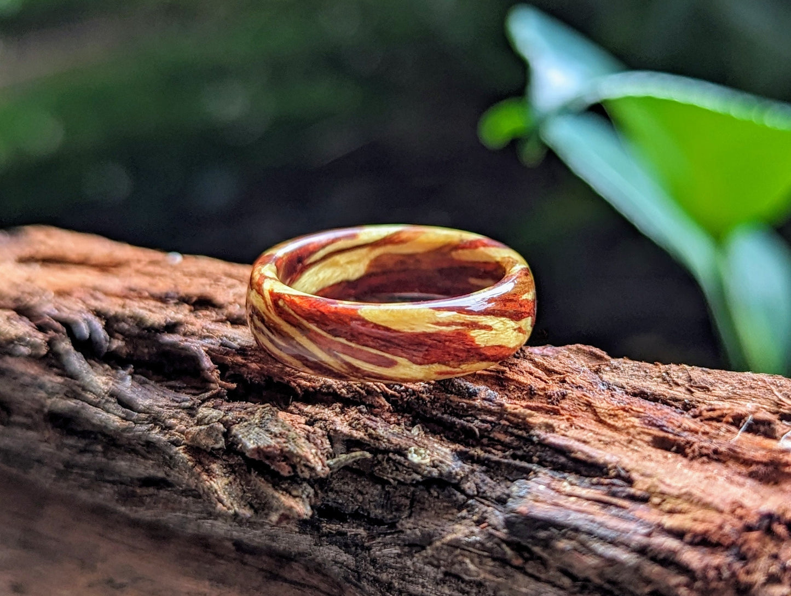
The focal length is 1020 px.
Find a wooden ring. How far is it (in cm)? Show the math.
Pixel: (391, 304)
Edges: (247, 304), (534, 301)
Span in pixels = √((534 - 247)² + (304 - 301)²) = 287 px
Real span ≈ 2.4 cm
Depth = focal length · real span / span in pixels = 1020 · 2.4 / 287 = 8.5 cm
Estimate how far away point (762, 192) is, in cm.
9.3
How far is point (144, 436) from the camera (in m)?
0.082
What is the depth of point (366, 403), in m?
0.083
